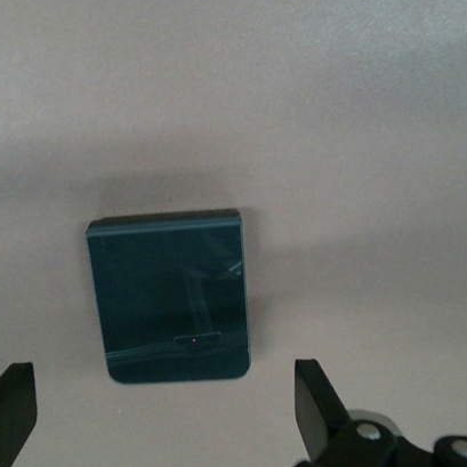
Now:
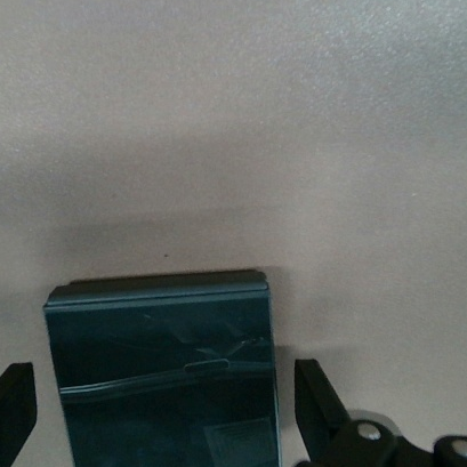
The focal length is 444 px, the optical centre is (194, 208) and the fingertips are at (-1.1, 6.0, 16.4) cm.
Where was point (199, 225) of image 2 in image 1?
[193, 177]
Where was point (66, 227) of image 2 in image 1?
[100, 179]
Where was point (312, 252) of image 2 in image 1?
[272, 198]
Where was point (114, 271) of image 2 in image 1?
[133, 210]
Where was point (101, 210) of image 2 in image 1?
[124, 167]
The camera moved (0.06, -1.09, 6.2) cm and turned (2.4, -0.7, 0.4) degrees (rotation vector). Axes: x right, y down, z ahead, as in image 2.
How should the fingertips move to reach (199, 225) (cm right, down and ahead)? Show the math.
Same point in image 1: (193, 177)
Lens distortion: small
Without the rotation = (193, 177) rotated by (-2.4, 0.7, -0.4) degrees = (198, 196)
Disparity in y = 196 - 225 = -29 px
Pixels from centre = 196 - 208 = -12 px
Depth = (focal length · move down - pixels from centre · move ahead) / disparity = (444 · (-1.09) - (-12) · 6.2) / (-29) = (-483.96 - (-74.4)) / (-29) = -409.56 / (-29) = 14.1 cm
Right of the camera = (x - centre x) · depth / focal length = (199 - 194) · 14.1 / 444 = 0.2 cm
Down from the camera = (y - centre y) · depth / focal length = (225 - 208) · 14.1 / 444 = 0.5 cm
Offset = (right, down, depth) - fingertips = (0.2, 0.5, 14.1) - (-1.1, 6.0, 16.4) = (1.3, -5.5, -2.3) cm
Would closing now pinch that exact spot? no
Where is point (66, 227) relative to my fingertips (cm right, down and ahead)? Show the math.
Same point in image 1: (100, 179)
Lens distortion: small
Without the rotation = (100, 179) rotated by (-2.4, 0.7, -0.4) degrees = (106, 198)
Disparity in x = 106 - 66 = 40 px
Pixels from centre = 106 - 194 = -88 px
Depth = (focal length · move right - pixels from centre · move ahead) / disparity = (444 · 0.06 - (-88) · 6.2) / 40 = (26.64 - (-545.6)) / 40 = 572.24 / 40 = 14.3 cm
Right of the camera = (x - centre x) · depth / focal length = (66 - 194) · 14.3 / 444 = -4.1 cm
Down from the camera = (y - centre y) · depth / focal length = (227 - 208) · 14.3 / 444 = 0.6 cm
Offset = (right, down, depth) - fingertips = (-4.1, 0.6, 14.3) - (-1.1, 6.0, 16.4) = (-3.0, -5.4, -2.1) cm
Would closing now pinch that exact spot? no
